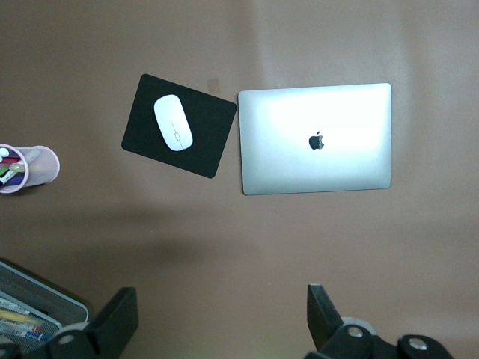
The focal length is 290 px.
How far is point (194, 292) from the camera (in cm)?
64.0
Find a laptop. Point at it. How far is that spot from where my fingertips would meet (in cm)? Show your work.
Where the fingertips would meet: pixel (223, 292), depth ≈ 16.4 cm
Laptop: pixel (310, 138), depth ≈ 58.5 cm
Forward = object depth - fingertip depth = 58.5 - 16.4 = 42.1 cm
Right of the fingertips ≈ 14.8 cm
Down from the fingertips ≈ -15.1 cm
Total distance = √(forward² + right² + down²) = √(42.1² + 14.8² + (-15.1)²) = 47.1 cm
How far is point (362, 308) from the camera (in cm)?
63.1
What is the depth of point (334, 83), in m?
0.58
